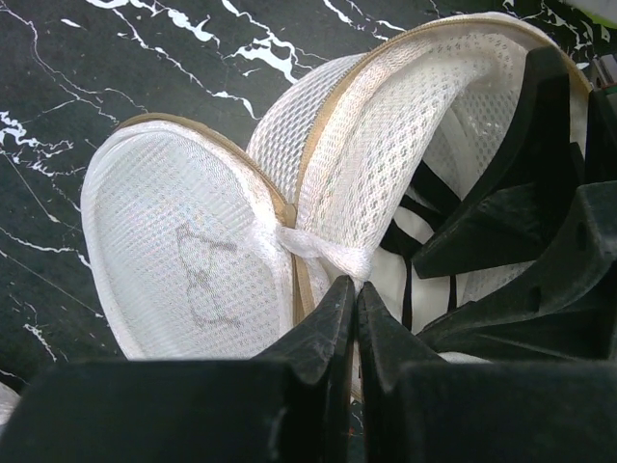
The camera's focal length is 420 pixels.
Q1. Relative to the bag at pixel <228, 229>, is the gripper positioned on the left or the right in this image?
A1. right

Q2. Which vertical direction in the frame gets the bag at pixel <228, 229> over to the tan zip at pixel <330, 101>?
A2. up

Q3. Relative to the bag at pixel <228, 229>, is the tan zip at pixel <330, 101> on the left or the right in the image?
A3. right

